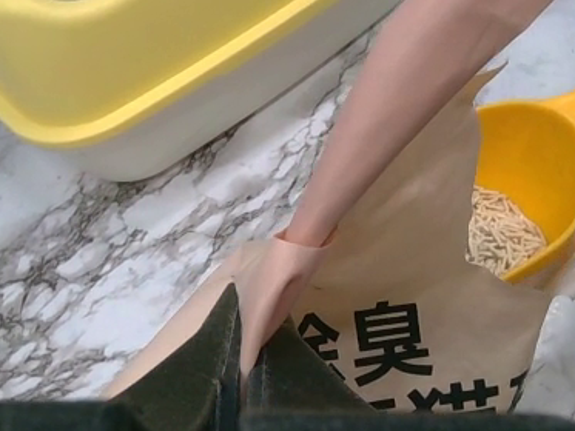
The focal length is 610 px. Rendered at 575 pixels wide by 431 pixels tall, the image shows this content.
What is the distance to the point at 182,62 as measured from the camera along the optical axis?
0.377 meters

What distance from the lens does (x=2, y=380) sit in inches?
15.37

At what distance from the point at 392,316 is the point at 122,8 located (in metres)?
0.264

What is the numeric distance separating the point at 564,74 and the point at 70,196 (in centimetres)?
37.3

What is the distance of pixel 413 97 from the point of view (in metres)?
0.105

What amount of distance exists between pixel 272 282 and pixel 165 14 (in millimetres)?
284

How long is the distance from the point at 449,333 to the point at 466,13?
0.294 feet

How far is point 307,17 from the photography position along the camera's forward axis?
15.71 inches

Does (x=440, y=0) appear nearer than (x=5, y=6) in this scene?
Yes

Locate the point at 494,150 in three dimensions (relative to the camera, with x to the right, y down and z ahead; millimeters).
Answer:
(74, -23, 217)

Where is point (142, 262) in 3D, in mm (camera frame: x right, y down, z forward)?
(-100, 33, 416)

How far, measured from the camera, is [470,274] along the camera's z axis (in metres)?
0.159

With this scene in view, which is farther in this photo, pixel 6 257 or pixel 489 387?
pixel 6 257

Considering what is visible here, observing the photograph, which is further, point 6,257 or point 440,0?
point 6,257

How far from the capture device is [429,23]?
4.06 inches

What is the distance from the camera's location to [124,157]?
1.334ft

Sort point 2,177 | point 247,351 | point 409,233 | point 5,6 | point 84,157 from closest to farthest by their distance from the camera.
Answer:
point 247,351
point 409,233
point 5,6
point 84,157
point 2,177

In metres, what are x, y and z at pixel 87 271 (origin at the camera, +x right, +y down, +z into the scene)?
(-0.141, 0.040, 0.422)

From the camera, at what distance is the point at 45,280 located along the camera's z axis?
16.77 inches

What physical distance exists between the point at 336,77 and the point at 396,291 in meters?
0.341

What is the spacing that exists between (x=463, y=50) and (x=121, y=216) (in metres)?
0.371

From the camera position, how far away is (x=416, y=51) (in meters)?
0.104

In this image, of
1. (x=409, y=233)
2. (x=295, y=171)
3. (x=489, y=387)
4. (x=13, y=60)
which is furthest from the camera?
(x=295, y=171)
